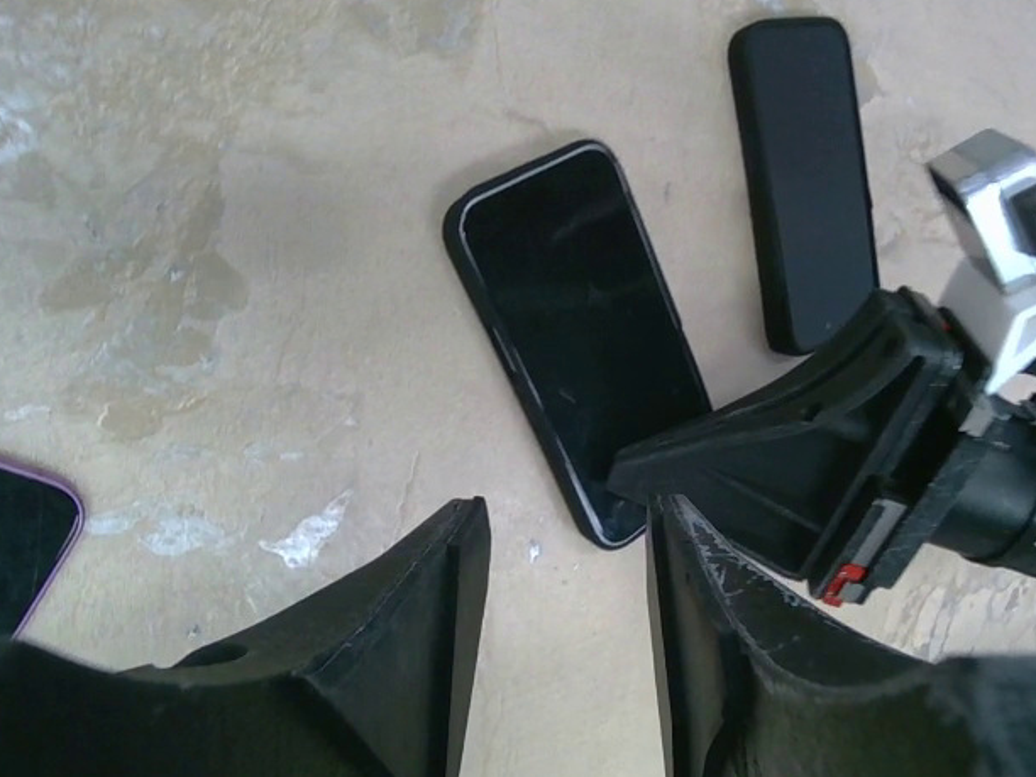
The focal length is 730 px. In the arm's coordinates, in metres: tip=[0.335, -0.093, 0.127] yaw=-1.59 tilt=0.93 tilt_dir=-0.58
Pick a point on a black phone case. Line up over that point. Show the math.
Black phone case: at (789, 55)
Going straight down, the gripper lands at: (379, 436)
Offset right in the image ~ 0.180 m
Offset up in the image ~ 0.158 m
Image right, in the arm's axes = (cos(yaw), sin(yaw)) = (cos(-1.59), sin(-1.59)) = (-0.019, -1.000)
Image up, in the arm's axes = (-sin(yaw), cos(yaw)) = (1.000, -0.019)
Move = offset right * image right + offset up * image up = 0.180 * (-0.019, -1.000) + 0.158 * (1.000, -0.019) = (0.155, -0.183) m
New position = tip + move = (0.335, -0.093) + (0.155, -0.183) = (0.490, -0.276) m
Distance to move = sqrt(0.155**2 + (-0.183)**2) = 0.240 m
Lined up before the move (within 0.02 m)? 0.240 >= 0.02, so no
